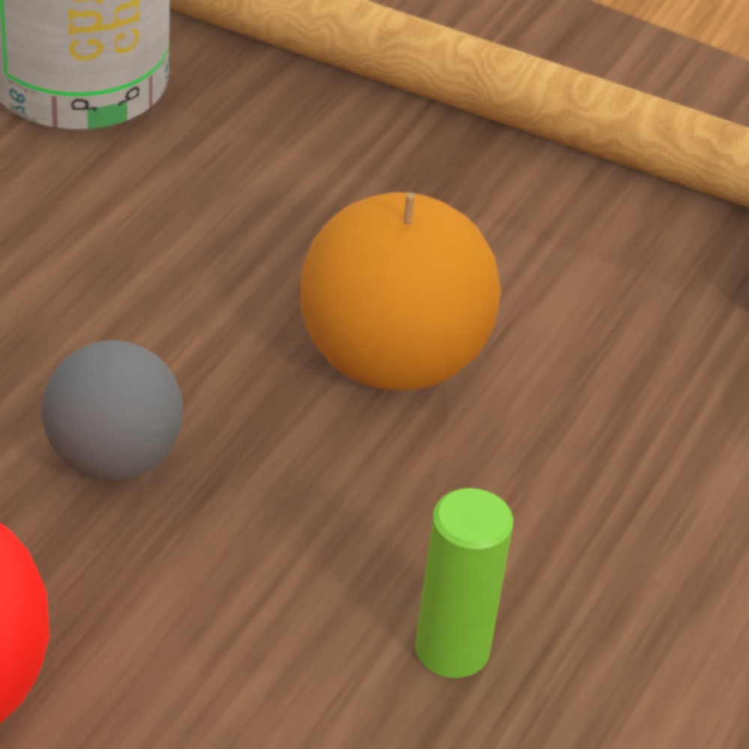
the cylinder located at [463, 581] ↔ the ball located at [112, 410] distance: 11.2 cm
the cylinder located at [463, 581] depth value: 56.5 cm
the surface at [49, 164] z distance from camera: 73.2 cm
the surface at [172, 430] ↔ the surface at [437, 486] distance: 8.0 cm
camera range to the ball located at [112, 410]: 60.8 cm
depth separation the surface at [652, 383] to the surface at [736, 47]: 134.7 cm
